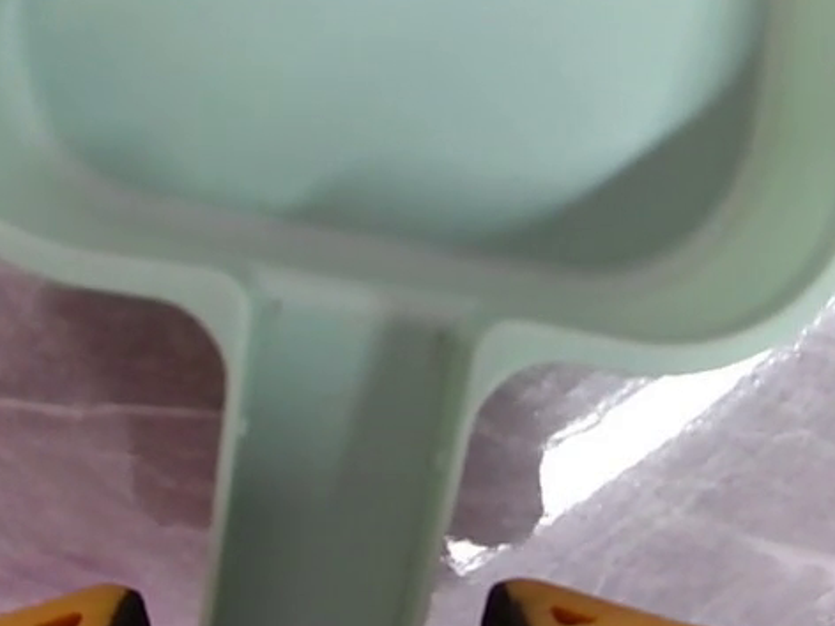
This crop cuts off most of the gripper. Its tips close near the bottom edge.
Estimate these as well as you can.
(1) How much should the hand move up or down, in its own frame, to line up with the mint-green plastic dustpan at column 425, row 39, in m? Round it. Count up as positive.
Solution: 0.06
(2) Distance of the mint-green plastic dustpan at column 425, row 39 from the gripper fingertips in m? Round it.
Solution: 0.08
